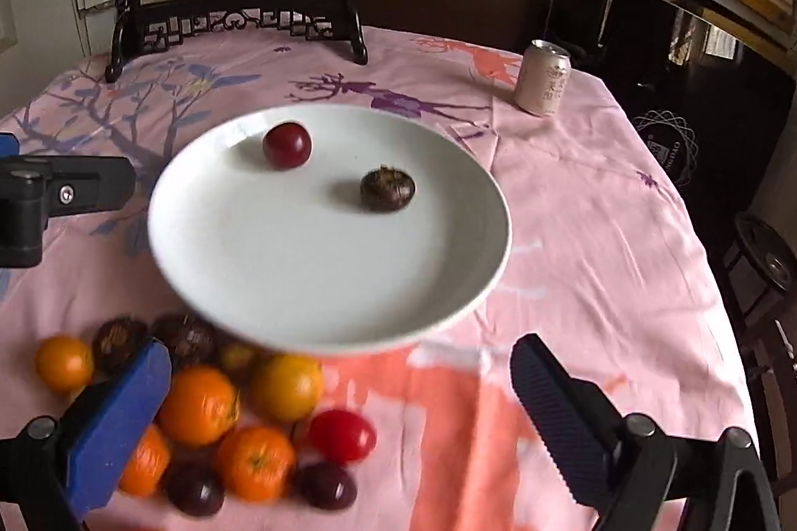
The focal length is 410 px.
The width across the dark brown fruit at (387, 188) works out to 41 mm.
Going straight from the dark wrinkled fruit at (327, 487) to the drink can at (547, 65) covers 492 mm.
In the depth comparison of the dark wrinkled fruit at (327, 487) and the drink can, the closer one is the dark wrinkled fruit.
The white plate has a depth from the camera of 276 mm.
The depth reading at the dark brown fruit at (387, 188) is 300 mm.
